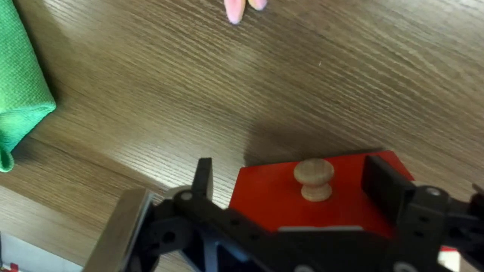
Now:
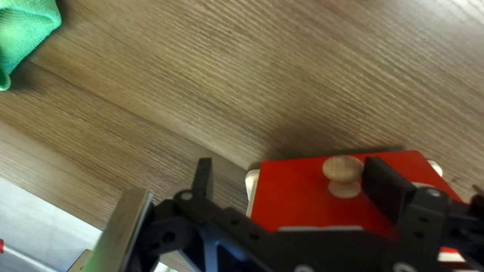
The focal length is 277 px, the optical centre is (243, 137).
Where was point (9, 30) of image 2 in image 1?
[9, 118]
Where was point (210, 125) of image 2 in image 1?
hidden
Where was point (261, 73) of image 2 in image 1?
[240, 140]
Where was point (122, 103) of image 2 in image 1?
[117, 169]
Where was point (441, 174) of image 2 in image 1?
hidden
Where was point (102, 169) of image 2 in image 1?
[104, 225]
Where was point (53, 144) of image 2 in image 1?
[57, 205]
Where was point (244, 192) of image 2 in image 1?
hidden
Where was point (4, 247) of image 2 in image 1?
out of view
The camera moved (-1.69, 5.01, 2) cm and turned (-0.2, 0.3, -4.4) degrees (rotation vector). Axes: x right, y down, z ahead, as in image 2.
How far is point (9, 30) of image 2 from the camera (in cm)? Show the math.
Same point in image 1: (9, 118)
Lens distortion: small
With the camera's turn undone = (9, 118) rotated by (0.2, -0.3, 4.4) degrees = (9, 99)
Shift in y = 99 − 30 = 69 px
Pixels from centre = 99 − 137 = -38 px
Depth = (focal length × move down − pixels from centre × move ahead) / shift = (277 × 5.01 − (-38) × 2) / 69 = (1387.77 − (-76)) / 69 = 1463.77 / 69 = 21.2 cm
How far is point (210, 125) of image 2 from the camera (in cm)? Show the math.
Same point in image 1: hidden, so can't triangulate
Depth by eye ≈ 23.5 cm
